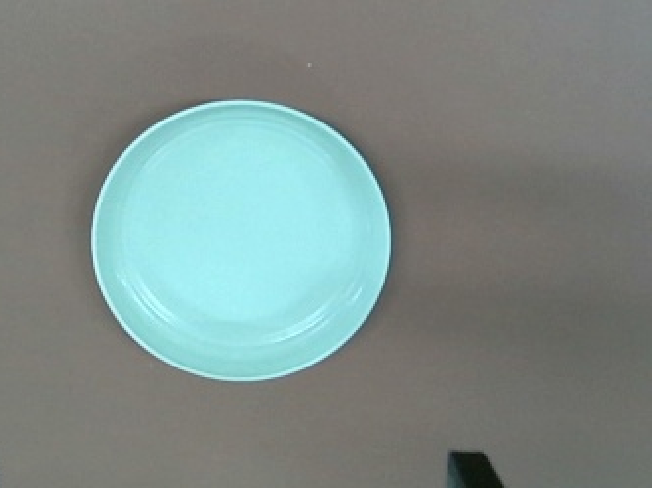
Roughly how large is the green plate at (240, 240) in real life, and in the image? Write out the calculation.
Real span ≈ 20.4 cm
Edges: (91, 242), (392, 242)
Span in the image = 392 - 91 = 301 px
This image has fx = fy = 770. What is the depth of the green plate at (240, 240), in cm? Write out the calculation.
Distance = focal length · real span / span in the image = 770 · 20.4 / 301 = 52.2 cm
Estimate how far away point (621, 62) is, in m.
0.51
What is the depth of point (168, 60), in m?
0.50
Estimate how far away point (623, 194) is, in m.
0.53
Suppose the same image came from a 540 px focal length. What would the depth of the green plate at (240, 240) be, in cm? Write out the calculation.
Distance = focal length · real span / span in the image = 540 · 20.4 / 301 = 36.6 cm
